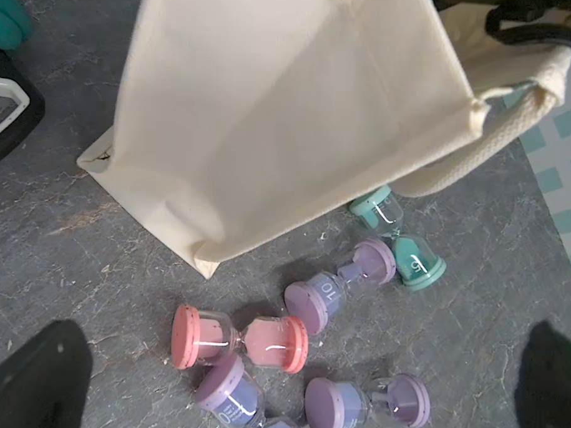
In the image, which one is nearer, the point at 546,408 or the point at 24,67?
the point at 546,408

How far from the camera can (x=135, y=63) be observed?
18.0 centimetres

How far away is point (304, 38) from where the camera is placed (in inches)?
6.38

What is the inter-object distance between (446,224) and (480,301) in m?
0.089

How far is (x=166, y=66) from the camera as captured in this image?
0.180 m

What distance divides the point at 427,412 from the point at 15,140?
0.377 m

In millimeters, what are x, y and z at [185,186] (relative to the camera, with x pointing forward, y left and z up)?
(257, 64, 16)

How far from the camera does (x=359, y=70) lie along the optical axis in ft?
0.518

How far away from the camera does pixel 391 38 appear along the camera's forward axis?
0.145 metres

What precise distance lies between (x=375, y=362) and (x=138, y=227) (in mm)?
243

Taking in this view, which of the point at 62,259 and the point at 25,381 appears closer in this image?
the point at 25,381

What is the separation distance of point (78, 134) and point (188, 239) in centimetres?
10.8

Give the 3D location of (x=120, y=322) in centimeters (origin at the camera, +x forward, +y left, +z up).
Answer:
(28.3, 11.8, -7.2)

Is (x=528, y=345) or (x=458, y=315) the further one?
(x=458, y=315)

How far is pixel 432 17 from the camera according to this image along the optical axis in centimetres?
13.3

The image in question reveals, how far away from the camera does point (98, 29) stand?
321mm

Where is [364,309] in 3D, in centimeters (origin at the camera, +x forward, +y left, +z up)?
(40.2, -7.1, -8.5)

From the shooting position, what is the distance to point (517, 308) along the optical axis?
0.537 meters

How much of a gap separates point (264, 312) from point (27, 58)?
25.6 cm

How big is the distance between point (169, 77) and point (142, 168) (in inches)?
3.16

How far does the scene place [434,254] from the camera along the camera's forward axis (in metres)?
0.440

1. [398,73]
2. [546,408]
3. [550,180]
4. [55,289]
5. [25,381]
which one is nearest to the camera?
[25,381]

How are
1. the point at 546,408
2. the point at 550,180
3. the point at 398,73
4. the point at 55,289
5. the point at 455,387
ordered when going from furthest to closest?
the point at 550,180, the point at 455,387, the point at 55,289, the point at 398,73, the point at 546,408
